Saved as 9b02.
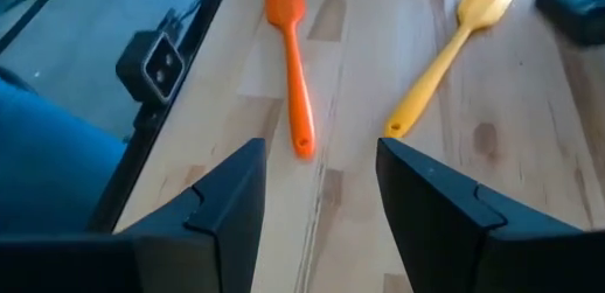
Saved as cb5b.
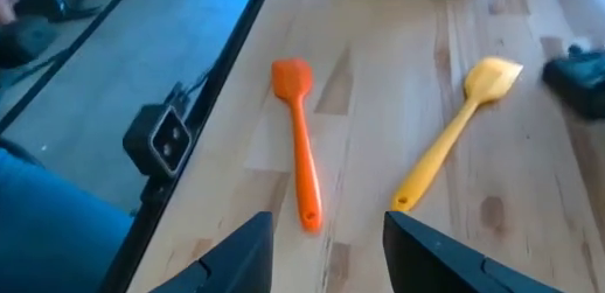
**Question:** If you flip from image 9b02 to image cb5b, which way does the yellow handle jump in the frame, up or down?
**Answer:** Down

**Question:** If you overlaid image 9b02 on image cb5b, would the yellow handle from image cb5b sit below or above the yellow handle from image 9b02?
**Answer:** Below

